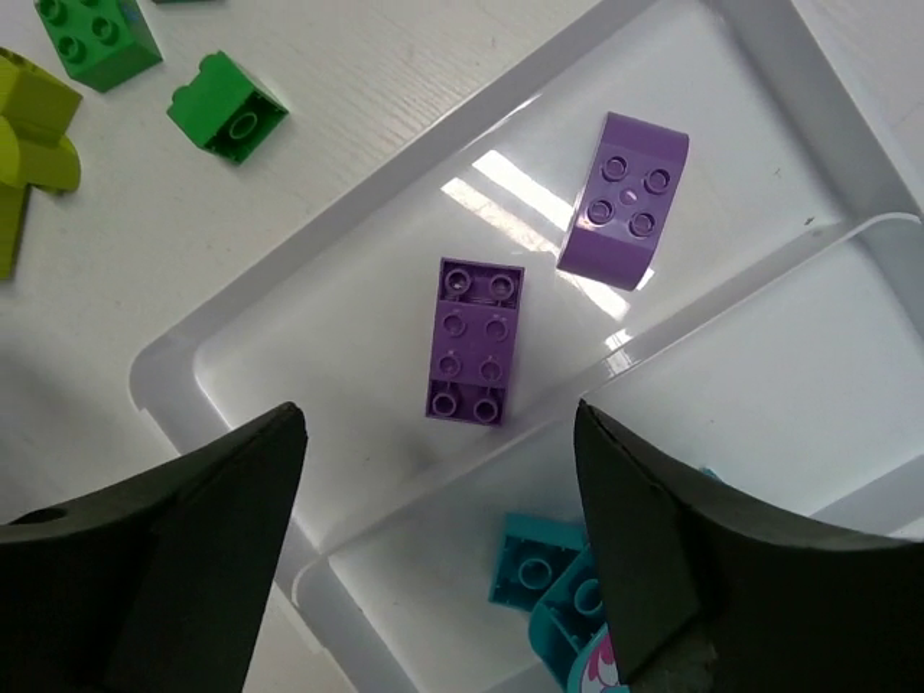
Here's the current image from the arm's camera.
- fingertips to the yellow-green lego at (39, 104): 21.9 centimetres
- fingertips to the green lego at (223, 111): 14.7 centimetres
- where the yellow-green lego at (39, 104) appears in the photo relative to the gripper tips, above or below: above
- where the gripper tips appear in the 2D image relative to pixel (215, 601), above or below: above
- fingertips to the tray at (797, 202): 17.1 centimetres
